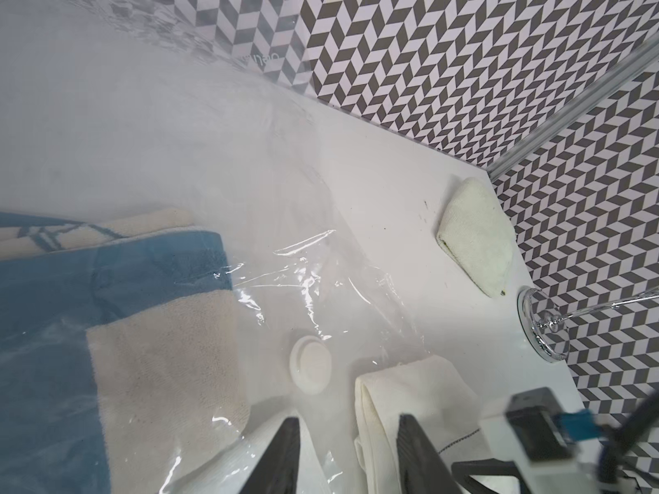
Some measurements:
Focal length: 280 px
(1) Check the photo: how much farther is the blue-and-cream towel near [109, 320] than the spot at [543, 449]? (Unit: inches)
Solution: Approx. 1.3 inches
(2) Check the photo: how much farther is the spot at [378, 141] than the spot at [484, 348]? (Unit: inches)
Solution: Approx. 4.1 inches
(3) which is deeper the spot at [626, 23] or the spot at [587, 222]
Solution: The spot at [587, 222]
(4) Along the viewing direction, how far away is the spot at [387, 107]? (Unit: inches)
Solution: Approx. 22.2 inches
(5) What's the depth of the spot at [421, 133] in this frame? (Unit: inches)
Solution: Approx. 25.2 inches
